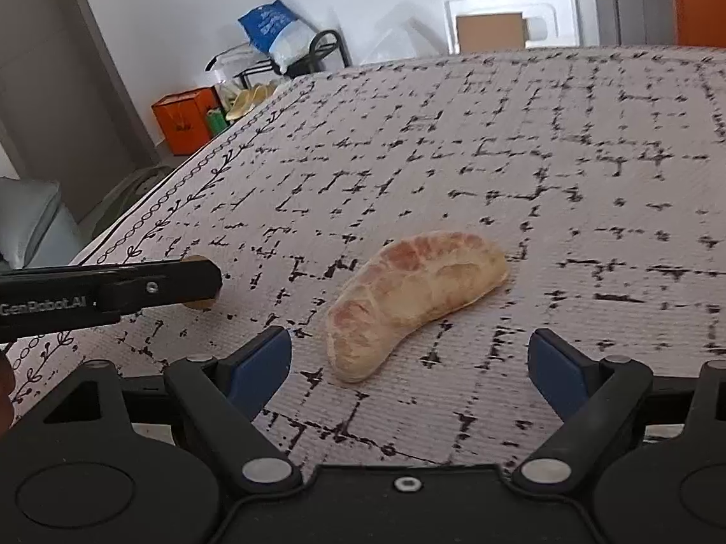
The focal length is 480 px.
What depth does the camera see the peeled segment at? 20.2 cm
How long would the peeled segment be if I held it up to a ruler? 8.2 cm
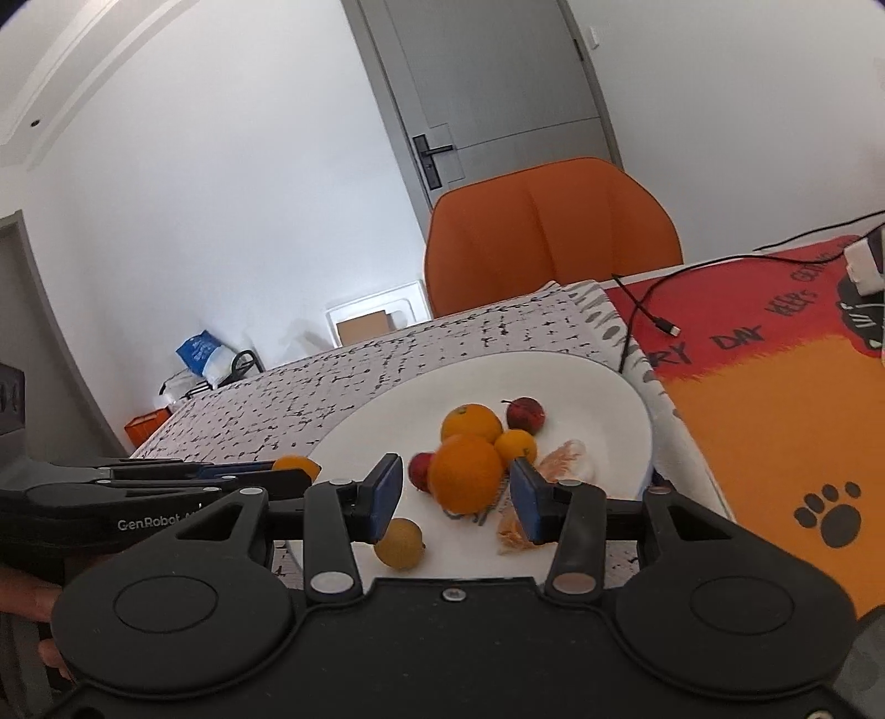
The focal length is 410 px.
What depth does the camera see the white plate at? 23.8 cm
